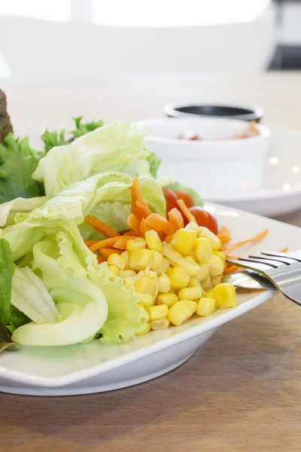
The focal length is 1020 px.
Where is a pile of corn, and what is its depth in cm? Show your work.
Location: (175, 275)
Opposite edges: (109, 267), (232, 285)
Span in the image = sqrt((232 - 109)^2 + (285 - 267)^2) = 124 px
Physical span ≈ 5.6 cm
Depth = focal length * physical span / span in the image = 1020 * 5.6 / 124 = 46.1 cm
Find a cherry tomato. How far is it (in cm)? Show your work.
Location: (205, 218)
Opposite edges: (190, 207), (217, 230)
Span in the image = sqrt((217 - 190)^2 + (230 - 207)^2) = 35 px
Physical span ≈ 1.8 cm
Depth = focal length * physical span / span in the image = 1020 * 1.8 / 35 = 52.5 cm
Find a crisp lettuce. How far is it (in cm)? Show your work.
Location: (94, 157)
Opposite edges: (32, 176), (142, 142)
Span in the image = sqrt((142 - 32)^2 + (176 - 142)^2) = 115 px
Physical span ≈ 5.7 cm
Depth = focal length * physical span / span in the image = 1020 * 5.7 / 115 = 50.6 cm
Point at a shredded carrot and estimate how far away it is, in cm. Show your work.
Location: (247, 241)
Opposite edges: (226, 251), (267, 232)
Span in the image = sqrt((267 - 226)^2 + (251 - 232)^2) = 45 px
Physical span ≈ 2.3 cm
Depth = focal length * physical span / span in the image = 1020 * 2.3 / 45 = 52.1 cm
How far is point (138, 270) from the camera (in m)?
0.46
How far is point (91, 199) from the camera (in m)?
0.47
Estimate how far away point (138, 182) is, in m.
0.48
